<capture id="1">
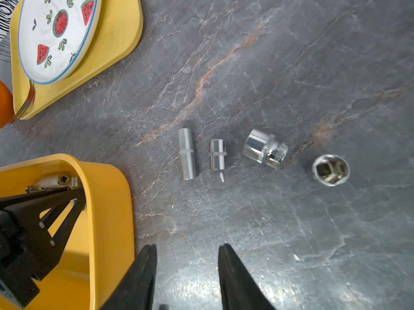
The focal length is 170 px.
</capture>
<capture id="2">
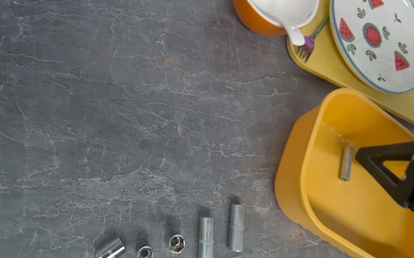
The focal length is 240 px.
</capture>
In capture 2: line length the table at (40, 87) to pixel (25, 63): 2.6 cm
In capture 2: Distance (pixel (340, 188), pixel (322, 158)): 4.5 cm
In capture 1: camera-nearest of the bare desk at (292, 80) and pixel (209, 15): The bare desk at (292, 80)
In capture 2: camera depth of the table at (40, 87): 23.8 cm
